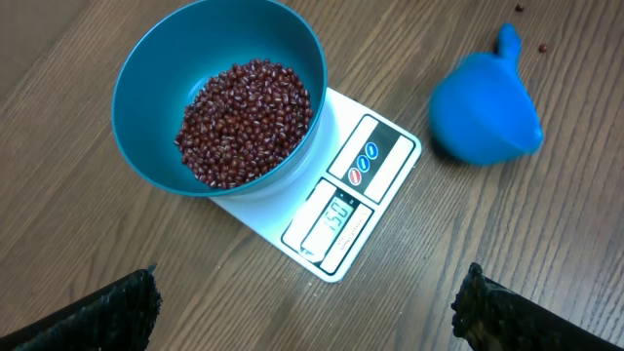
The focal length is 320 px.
**Question:** Would the gripper still be short of the white scale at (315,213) after advancing 38cm in the direction it points?
**Answer:** nope

**Question:** Should you shift left or right to be lined up with the blue bowl at (219,33)?
**Answer:** Easy: left.

**Question:** Which side of the fingers is the blue scoop at (486,128) on, and how far over?
**Answer:** 13.1cm right, more or less.

**Question:** Forward gap along the tool axis between gripper tips and the blue scoop at (486,128)?
**Answer:** Roughly 15.9cm ahead of the tips.

